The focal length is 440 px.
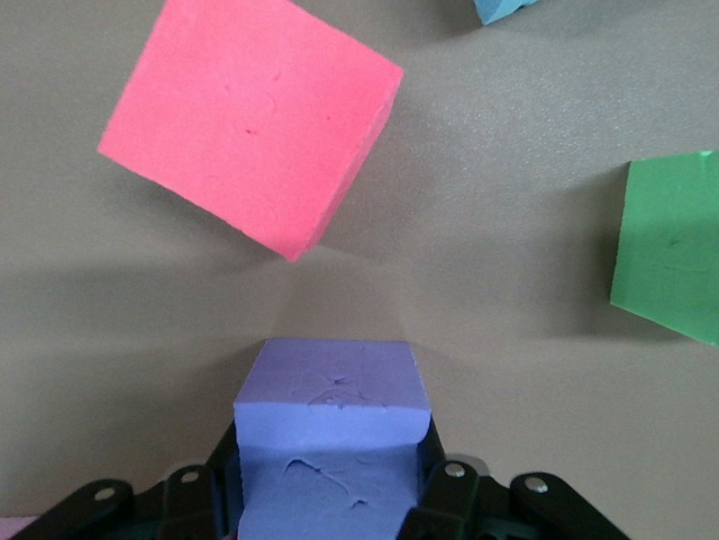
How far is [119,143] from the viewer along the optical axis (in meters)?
0.114

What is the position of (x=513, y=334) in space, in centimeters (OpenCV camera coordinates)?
(6.5, 2.7, 18.5)

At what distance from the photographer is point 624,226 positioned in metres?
0.175

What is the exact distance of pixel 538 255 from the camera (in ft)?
0.589

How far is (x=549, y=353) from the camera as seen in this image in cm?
18.6

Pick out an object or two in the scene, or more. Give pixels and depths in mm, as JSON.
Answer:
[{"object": "purple block", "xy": [331, 439], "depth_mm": 127}]

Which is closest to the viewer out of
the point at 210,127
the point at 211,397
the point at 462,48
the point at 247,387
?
the point at 210,127

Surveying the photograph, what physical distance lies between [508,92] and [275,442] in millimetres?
152

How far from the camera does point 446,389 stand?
0.618ft

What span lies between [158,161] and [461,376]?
0.466ft

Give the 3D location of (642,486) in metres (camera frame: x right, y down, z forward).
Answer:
(0.128, 0.098, 0.196)

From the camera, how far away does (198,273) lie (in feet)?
0.591

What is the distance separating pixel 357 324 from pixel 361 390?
51mm

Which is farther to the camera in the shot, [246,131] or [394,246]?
[394,246]

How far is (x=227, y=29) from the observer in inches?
4.32

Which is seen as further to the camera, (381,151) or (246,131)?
(381,151)

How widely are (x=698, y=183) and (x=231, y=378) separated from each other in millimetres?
186

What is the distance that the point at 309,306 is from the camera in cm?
18.3
